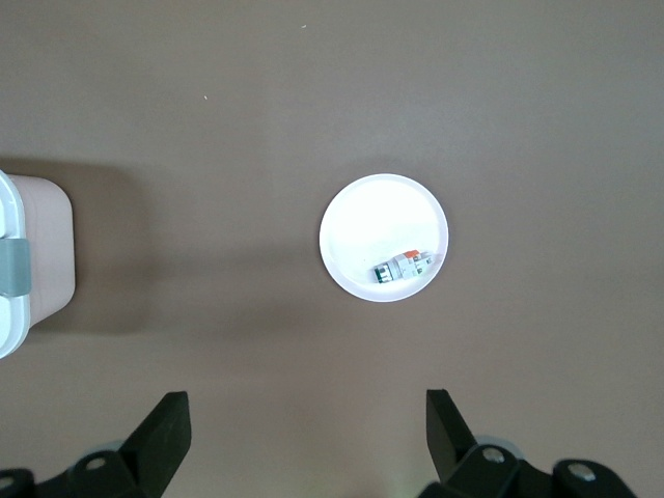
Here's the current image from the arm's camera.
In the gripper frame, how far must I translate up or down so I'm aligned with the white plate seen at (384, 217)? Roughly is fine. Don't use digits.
up: six centimetres
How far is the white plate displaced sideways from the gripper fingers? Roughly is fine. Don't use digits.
right: nine centimetres
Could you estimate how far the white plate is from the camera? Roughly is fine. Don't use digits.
fifty-eight centimetres
